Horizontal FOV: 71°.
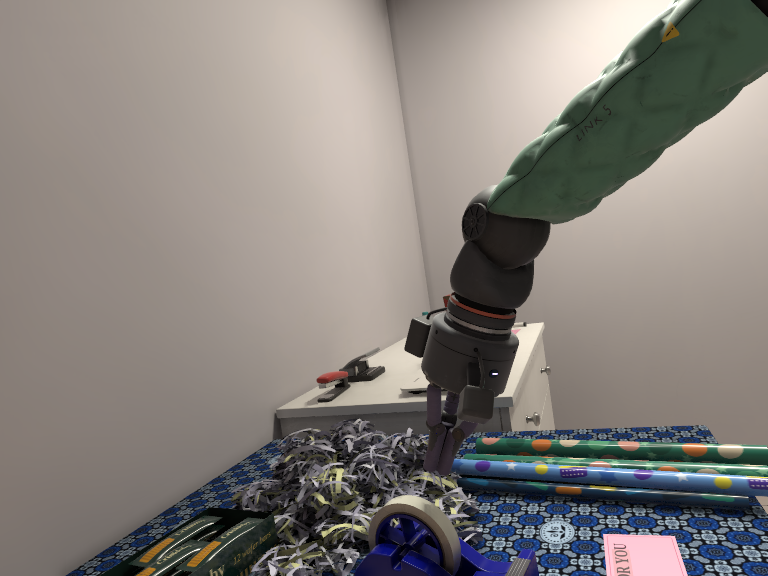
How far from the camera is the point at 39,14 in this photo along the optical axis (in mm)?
821

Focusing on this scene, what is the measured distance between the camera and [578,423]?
2463 millimetres

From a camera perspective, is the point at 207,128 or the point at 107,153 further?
the point at 207,128

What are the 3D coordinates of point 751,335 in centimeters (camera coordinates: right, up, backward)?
(149.4, -19.3, -220.7)

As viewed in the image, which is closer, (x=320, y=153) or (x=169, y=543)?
(x=169, y=543)

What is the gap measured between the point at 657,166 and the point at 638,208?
0.185m

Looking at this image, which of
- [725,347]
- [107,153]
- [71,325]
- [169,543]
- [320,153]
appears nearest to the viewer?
[169,543]

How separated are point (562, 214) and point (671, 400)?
7.396 ft

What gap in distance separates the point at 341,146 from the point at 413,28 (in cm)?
106.6

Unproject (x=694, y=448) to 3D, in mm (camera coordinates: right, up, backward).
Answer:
(449, -232, -784)

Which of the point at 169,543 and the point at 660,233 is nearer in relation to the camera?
the point at 169,543

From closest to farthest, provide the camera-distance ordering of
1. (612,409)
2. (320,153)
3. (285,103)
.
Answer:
1. (285,103)
2. (320,153)
3. (612,409)

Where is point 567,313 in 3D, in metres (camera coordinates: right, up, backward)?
(0.825, -0.115, -2.440)

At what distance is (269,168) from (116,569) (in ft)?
3.252

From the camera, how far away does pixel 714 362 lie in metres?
2.259

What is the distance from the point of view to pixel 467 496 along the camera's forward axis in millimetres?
755

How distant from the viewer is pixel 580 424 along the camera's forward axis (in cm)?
246.0

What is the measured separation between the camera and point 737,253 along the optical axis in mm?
2200

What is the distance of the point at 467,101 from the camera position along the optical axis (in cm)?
251.3

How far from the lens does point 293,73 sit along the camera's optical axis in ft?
5.219

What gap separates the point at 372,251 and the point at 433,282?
69.4 centimetres

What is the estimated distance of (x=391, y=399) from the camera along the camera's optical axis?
1.207 metres

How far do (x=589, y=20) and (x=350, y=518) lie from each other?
7.696 ft
